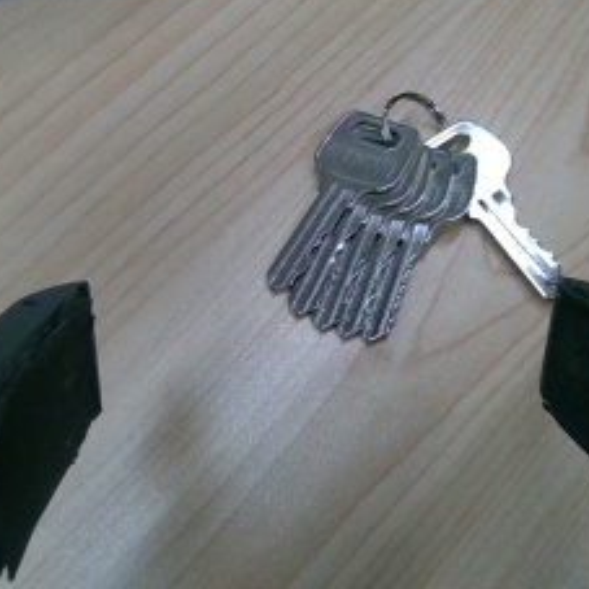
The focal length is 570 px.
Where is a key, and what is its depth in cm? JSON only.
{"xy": [494, 201], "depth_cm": 13.7}
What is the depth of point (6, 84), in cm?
16.7
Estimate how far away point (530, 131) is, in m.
0.146
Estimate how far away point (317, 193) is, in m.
0.144
